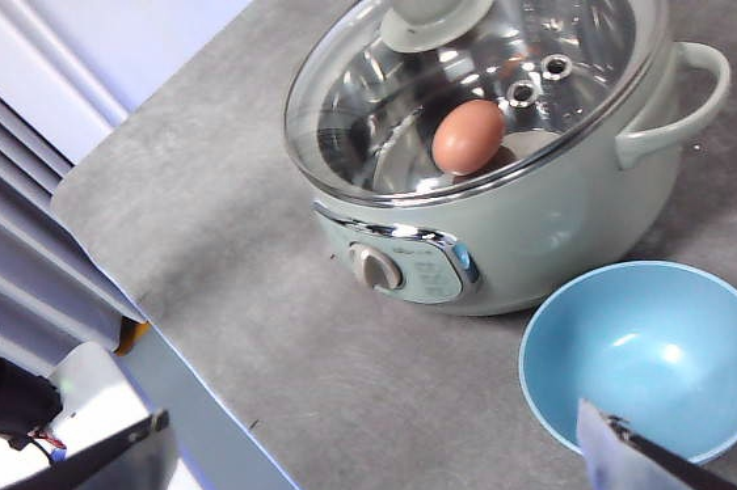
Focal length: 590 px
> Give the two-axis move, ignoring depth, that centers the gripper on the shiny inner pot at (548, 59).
Right 11.8 centimeters and up 8.7 centimeters
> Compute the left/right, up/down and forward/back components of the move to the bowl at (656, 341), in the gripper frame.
Right 16.1 centimeters, down 6.9 centimeters and forward 20.2 centimeters
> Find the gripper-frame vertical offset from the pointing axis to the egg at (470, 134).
Up 4.0 centimeters
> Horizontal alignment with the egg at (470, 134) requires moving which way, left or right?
Right
